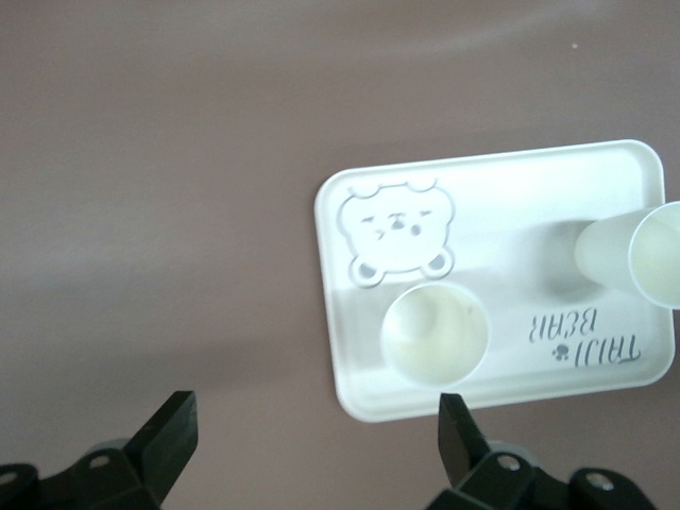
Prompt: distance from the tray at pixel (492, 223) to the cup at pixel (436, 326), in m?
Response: about 0.105 metres

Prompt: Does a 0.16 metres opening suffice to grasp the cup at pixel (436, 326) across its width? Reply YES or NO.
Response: YES

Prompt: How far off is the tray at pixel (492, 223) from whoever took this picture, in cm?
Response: about 36.7 centimetres

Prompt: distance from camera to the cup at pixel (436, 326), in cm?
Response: about 37.0 centimetres

